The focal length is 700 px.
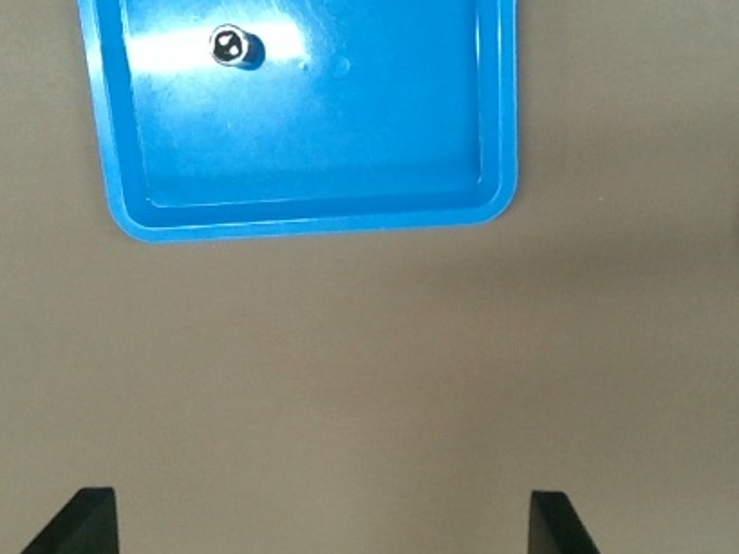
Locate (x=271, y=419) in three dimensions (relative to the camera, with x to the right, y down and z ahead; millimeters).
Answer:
(-90, 131, 647)

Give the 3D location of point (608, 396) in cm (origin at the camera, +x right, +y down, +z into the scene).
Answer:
(21.9, 10.9, 64.4)

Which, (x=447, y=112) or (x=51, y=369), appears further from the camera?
(x=51, y=369)

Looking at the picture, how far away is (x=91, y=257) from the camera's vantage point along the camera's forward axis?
23.86 inches

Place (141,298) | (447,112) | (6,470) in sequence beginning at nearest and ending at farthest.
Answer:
(447,112) < (141,298) < (6,470)

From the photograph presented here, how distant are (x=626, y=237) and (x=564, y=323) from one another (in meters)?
0.092

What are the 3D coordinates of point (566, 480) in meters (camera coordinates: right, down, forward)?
(0.187, 0.193, 0.666)

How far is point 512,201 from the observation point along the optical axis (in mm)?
596

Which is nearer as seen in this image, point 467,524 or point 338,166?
point 338,166

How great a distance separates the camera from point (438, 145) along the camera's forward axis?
582mm

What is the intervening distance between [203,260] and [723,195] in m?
0.450

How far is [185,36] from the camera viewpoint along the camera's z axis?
55.8 centimetres

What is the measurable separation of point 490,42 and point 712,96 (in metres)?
0.193

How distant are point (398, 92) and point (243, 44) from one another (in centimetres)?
13.2

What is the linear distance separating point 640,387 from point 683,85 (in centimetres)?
26.8

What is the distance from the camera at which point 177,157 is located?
58.4 cm

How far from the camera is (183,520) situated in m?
0.674

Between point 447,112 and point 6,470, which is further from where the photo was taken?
point 6,470

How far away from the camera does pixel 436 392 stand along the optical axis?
2.104ft

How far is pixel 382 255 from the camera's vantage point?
607 mm

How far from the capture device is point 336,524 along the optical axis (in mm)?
676

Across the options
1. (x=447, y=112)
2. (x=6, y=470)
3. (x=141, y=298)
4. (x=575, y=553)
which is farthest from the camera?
(x=6, y=470)

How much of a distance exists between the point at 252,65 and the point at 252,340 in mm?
236
